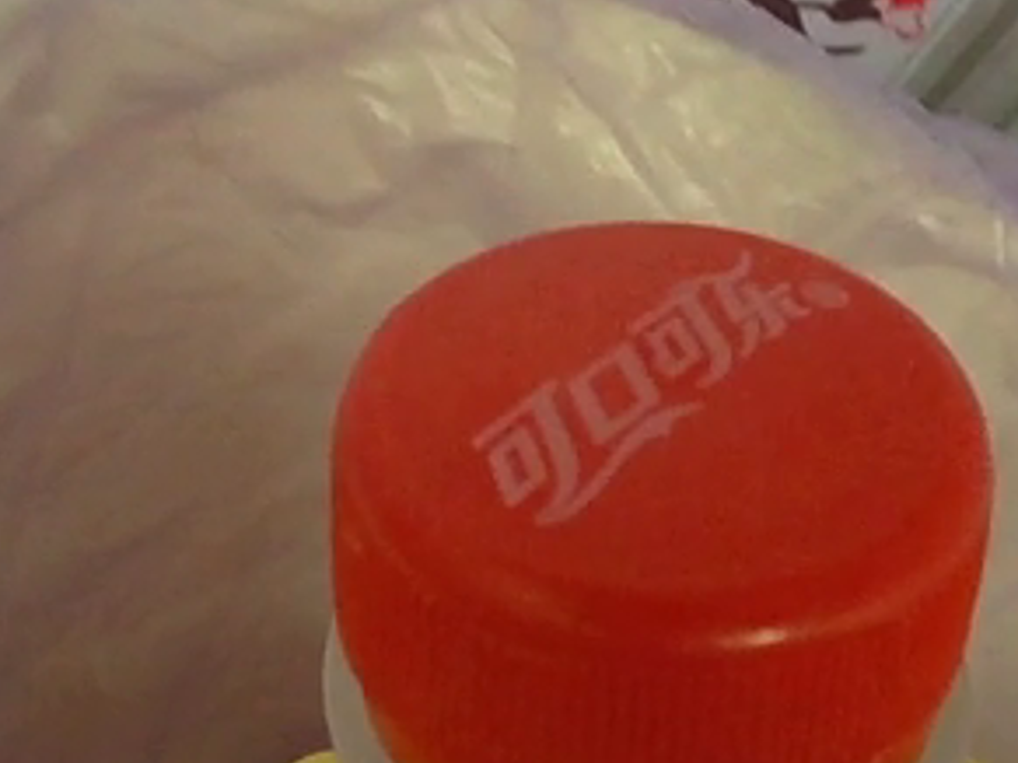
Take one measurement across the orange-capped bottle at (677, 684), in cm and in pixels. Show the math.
Actual span ≈ 3.5 cm
Edges: (327, 684), (960, 684)
Span in pixels = 960 - 327 = 633 px
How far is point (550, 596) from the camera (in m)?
0.063
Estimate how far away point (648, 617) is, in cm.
6.2
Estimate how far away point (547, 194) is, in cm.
22.2
